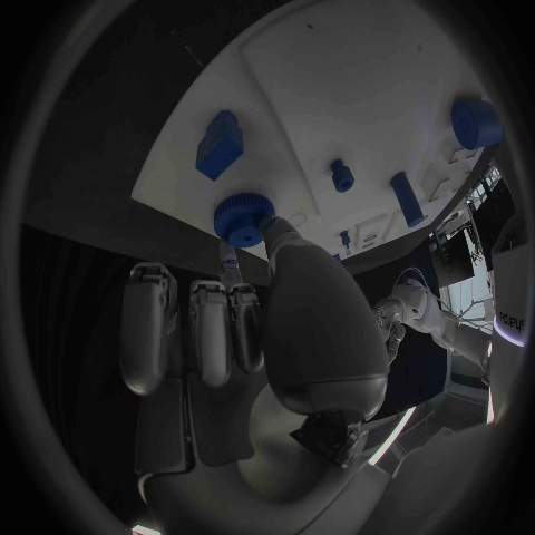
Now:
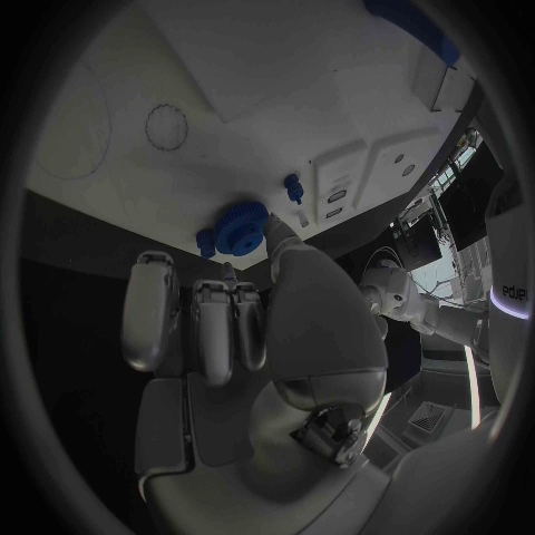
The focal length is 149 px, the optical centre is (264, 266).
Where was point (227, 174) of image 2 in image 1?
[314, 232]
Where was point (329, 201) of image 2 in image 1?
[365, 240]
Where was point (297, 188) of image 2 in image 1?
[347, 239]
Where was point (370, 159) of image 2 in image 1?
[392, 218]
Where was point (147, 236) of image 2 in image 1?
[257, 256]
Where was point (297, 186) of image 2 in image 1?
[347, 238]
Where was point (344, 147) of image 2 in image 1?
[376, 217]
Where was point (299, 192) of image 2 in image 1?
[348, 241]
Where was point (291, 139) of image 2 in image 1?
[348, 219]
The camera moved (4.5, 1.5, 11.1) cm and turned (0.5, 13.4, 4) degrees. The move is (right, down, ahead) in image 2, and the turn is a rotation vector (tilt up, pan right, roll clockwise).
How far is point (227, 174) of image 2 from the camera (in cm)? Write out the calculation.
In image 1: (314, 232)
Lens distortion: too large to triangulate
Depth ≈ 9.9 cm
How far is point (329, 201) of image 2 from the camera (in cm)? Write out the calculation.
In image 1: (365, 240)
Lens distortion: too large to triangulate
Depth ≈ 15.9 cm
